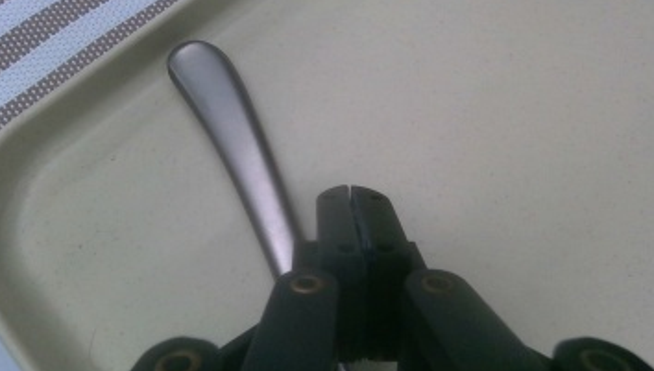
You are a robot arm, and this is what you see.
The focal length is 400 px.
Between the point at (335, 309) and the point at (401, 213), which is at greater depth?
point at (401, 213)
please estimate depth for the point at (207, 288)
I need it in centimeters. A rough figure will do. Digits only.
11
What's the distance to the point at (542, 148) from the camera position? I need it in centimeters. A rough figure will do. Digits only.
13
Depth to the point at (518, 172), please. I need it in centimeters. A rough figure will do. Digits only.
12
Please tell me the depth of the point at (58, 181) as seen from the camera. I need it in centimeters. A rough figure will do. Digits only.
11
